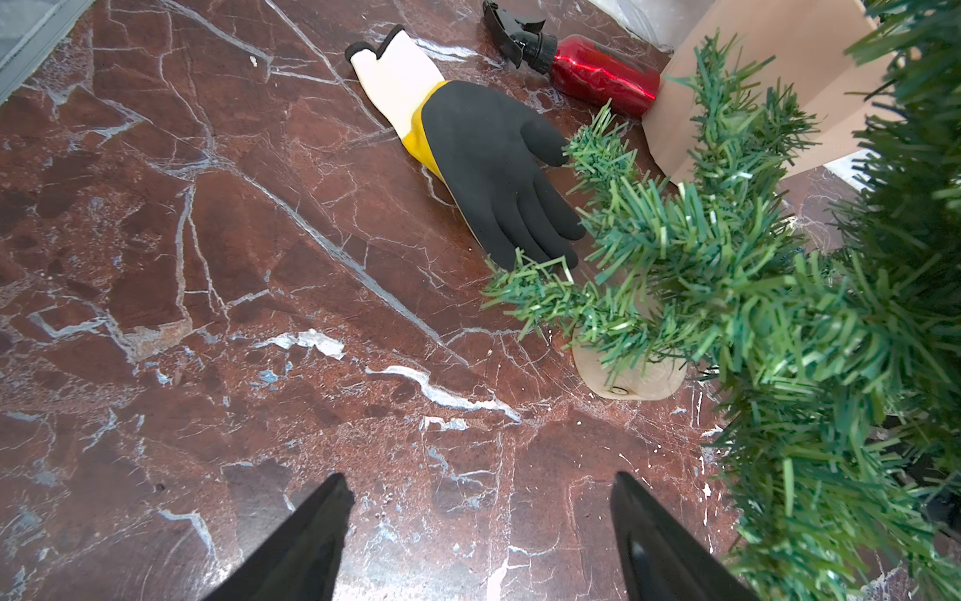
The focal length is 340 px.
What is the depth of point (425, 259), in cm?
27.6
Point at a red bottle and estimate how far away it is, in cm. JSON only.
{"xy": [588, 71], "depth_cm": 34.0}
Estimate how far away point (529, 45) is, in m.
0.328
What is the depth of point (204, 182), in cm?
23.4
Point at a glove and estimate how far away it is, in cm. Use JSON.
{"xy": [475, 134], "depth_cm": 28.2}
